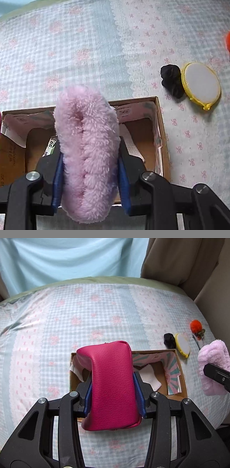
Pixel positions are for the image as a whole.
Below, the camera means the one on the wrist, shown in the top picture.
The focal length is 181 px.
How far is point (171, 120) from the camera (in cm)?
36.2
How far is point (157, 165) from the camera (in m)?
0.305
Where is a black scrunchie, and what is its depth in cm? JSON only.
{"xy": [172, 78], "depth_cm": 36.2}
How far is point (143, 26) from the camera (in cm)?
47.8
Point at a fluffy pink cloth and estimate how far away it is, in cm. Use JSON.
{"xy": [87, 154], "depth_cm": 8.9}
